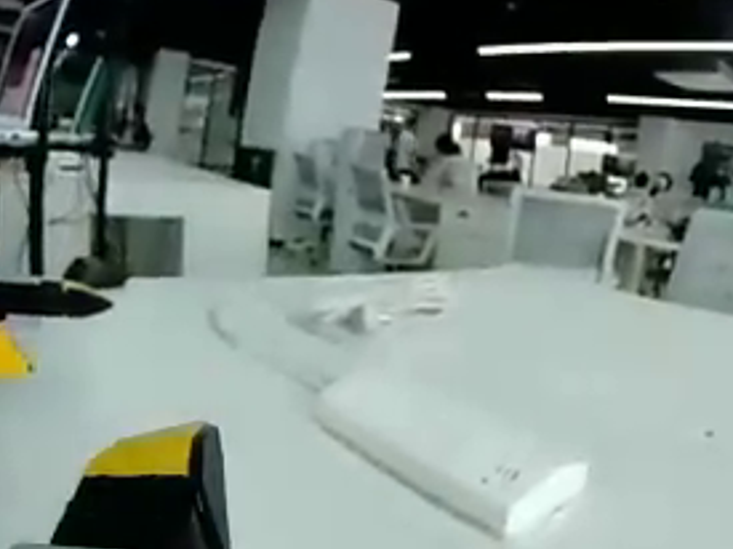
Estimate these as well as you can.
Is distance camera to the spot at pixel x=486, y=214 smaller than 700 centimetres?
yes
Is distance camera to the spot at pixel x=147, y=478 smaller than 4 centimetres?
no
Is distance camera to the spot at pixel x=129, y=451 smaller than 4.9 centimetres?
no
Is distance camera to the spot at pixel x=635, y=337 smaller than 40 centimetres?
no
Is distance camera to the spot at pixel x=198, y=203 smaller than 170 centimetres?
no
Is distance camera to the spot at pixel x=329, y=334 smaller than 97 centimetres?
yes
